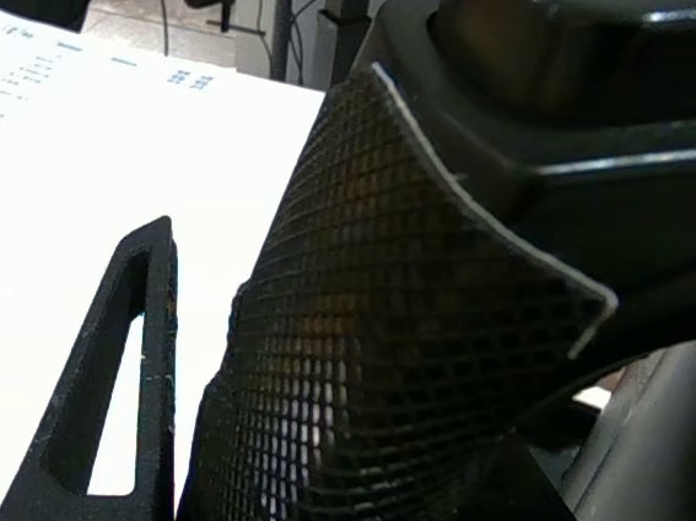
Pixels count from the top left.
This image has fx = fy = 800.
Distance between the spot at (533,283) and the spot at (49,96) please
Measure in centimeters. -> 46.1 centimetres
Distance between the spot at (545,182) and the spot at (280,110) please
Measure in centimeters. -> 45.1 centimetres
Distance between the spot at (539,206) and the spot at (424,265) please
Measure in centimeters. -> 0.8 centimetres
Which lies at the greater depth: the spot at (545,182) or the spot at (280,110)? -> The spot at (280,110)
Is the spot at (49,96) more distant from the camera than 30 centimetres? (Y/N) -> Y
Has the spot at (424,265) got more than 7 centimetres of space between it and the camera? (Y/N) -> N
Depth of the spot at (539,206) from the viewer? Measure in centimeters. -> 4.7 centimetres
